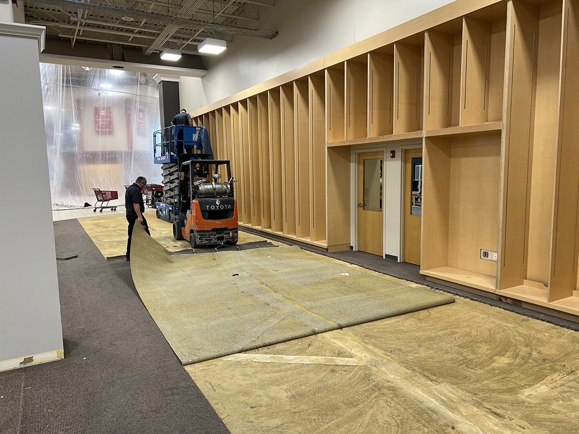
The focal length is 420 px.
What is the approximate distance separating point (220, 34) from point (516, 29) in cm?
1104

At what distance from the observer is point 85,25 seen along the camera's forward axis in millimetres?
13562

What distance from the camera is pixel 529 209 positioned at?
5234mm

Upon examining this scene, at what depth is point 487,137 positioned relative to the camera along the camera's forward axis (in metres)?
5.78

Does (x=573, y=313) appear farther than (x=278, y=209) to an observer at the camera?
No

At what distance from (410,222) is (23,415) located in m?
6.07

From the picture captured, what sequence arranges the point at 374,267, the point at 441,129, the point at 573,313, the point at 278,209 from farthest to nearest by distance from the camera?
the point at 278,209 → the point at 374,267 → the point at 441,129 → the point at 573,313

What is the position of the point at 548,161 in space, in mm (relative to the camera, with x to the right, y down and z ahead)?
(3130, -667, 5035)

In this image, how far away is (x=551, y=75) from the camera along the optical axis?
16.2 feet

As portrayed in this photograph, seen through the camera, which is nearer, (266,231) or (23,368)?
(23,368)

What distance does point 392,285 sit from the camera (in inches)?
231

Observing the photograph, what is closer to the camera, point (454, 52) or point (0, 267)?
point (0, 267)

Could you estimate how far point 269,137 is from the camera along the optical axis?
409 inches

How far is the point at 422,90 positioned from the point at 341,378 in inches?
204

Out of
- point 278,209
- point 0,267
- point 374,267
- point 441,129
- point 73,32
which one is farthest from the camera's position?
point 73,32

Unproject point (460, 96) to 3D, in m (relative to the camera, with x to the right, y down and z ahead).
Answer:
(2.33, -1.65, 5.68)

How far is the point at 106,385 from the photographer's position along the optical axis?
335 cm

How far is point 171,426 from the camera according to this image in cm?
277

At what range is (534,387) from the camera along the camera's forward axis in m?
3.19

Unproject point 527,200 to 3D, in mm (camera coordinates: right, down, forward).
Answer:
(2982, -209, 5207)

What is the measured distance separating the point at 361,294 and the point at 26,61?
4381 mm

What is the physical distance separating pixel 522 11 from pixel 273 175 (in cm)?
645

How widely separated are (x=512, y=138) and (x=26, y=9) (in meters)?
13.5
